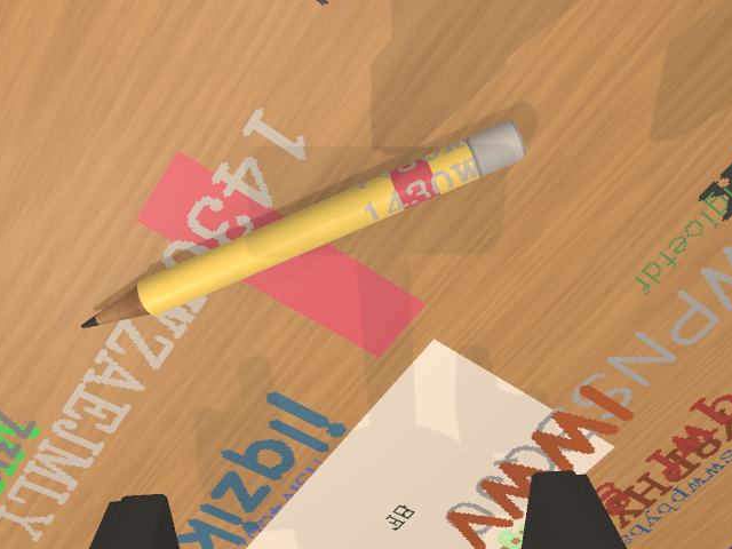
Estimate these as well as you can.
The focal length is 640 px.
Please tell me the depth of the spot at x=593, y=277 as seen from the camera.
19.7 cm
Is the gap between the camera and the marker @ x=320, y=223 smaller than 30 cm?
yes
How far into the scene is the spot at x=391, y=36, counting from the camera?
15.9 cm
